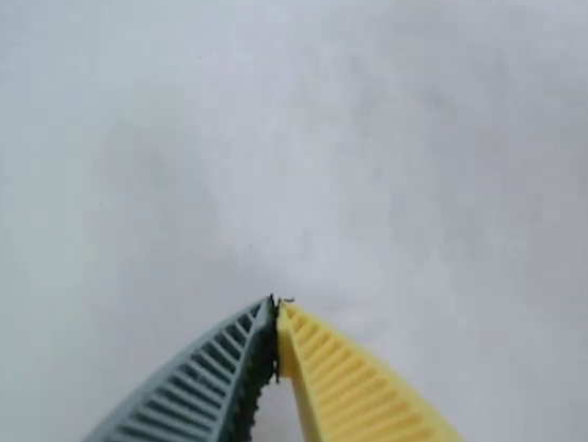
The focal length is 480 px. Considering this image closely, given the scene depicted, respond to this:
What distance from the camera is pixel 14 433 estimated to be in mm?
196

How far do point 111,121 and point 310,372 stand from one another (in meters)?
0.168

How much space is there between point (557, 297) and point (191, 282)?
12.4cm

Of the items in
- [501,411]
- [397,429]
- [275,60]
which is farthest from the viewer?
[275,60]

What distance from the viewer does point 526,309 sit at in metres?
0.139

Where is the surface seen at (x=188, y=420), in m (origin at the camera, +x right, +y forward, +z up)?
(-0.019, 0.088, -0.036)

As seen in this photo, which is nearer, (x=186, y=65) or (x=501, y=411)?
(x=501, y=411)

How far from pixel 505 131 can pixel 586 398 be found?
8.2 cm

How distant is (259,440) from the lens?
15.7 cm

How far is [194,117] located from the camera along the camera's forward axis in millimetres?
206

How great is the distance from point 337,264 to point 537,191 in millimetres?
67

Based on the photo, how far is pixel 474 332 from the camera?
14.2 cm

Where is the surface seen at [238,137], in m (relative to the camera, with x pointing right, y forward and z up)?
(-0.022, 0.195, 0.034)

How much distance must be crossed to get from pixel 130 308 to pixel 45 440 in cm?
6.1

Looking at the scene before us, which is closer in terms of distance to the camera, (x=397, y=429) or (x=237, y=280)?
(x=397, y=429)

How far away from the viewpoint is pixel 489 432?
0.438 ft

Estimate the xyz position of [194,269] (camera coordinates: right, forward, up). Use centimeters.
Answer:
(-3.8, 18.5, -1.9)

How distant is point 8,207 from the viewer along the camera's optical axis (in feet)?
0.768

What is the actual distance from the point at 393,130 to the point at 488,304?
0.221ft

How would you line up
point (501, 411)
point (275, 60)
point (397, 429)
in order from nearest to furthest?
point (397, 429) → point (501, 411) → point (275, 60)

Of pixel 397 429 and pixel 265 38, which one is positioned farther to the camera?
pixel 265 38

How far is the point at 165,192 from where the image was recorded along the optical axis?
0.201 metres

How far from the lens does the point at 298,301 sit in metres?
0.166
